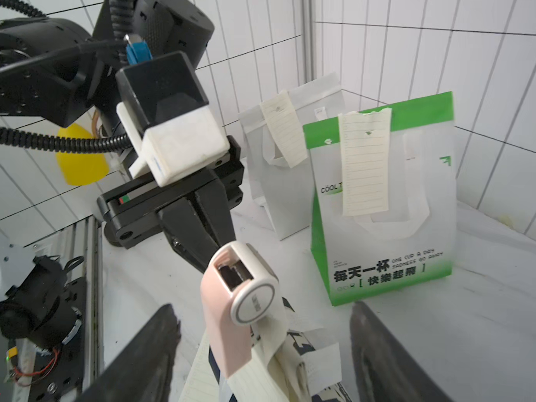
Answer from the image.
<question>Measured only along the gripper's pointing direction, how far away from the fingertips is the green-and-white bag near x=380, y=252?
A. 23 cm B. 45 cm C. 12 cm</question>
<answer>A</answer>
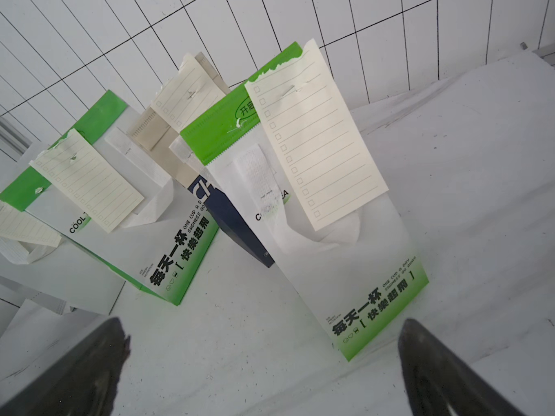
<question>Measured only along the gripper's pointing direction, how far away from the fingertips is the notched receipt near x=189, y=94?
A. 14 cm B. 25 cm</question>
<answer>B</answer>
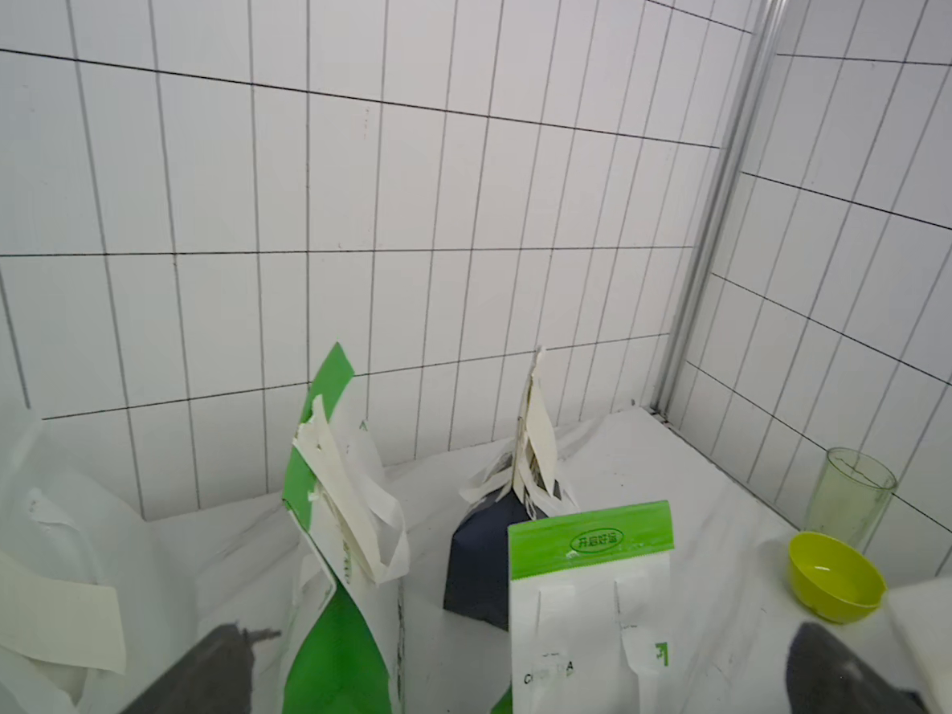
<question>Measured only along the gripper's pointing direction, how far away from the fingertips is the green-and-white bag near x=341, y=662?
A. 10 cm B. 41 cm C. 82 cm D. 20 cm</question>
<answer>D</answer>
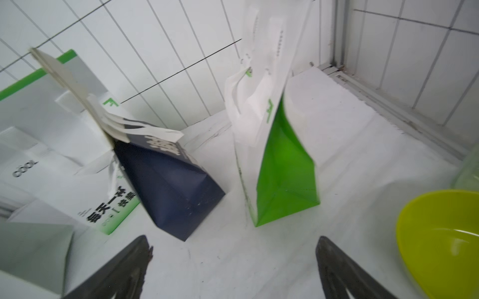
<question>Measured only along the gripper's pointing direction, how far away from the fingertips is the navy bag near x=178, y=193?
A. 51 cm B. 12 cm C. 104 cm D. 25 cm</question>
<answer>B</answer>
